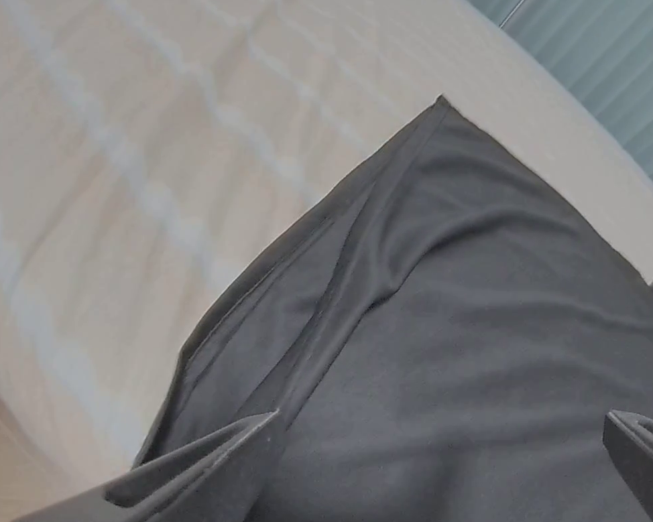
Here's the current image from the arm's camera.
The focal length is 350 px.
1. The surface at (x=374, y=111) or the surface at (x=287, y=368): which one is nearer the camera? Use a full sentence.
In the depth comparison of the surface at (x=374, y=111) and the surface at (x=287, y=368), the closer one is the surface at (x=287, y=368).
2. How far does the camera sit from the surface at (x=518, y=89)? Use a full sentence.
The range from the camera to the surface at (x=518, y=89) is 576 mm.
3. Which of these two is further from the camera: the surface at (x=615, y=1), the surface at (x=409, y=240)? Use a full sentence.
From the camera's viewpoint, the farther of the surface at (x=615, y=1) and the surface at (x=409, y=240) is the surface at (x=615, y=1).
